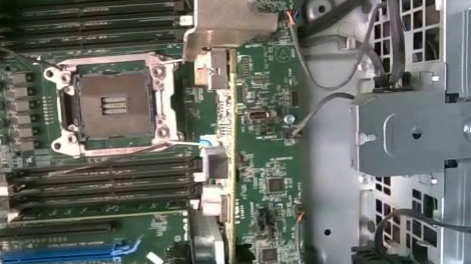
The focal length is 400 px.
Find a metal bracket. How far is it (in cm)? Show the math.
Location: (411, 131)
Edge pixels: (424, 92), (424, 173)
Size in the image = 173 - 92 = 81 px
Real size ≈ 4.8 cm
Distance from the camera = focal length * real size / size in the image = 400 * 4.8 / 81 = 23.7 cm
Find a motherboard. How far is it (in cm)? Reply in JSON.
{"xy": [76, 150], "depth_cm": 30.7}
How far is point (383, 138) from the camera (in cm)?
23.0
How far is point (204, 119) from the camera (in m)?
0.307
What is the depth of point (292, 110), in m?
0.309
